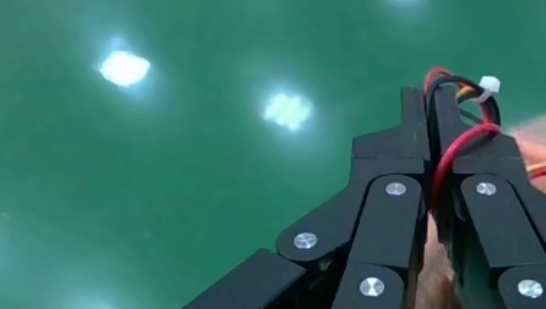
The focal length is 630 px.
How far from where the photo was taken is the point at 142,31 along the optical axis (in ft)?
7.823

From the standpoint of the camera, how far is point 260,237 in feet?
5.552

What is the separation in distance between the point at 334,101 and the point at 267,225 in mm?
451

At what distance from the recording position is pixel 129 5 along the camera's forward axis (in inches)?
98.53

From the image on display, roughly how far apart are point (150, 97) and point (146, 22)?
414 mm

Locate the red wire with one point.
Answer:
[444, 169]

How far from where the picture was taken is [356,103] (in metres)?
1.894

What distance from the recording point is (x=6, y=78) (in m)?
2.390

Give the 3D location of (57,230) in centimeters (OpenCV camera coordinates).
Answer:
(-58.0, 20.4, 189.9)

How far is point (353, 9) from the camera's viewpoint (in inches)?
85.22

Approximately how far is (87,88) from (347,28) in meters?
0.894

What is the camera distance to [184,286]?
166.6cm

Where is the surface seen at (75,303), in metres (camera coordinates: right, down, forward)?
(-0.480, 0.371, 1.731)

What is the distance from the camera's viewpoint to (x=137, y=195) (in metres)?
1.898

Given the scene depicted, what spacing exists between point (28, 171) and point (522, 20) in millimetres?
1598
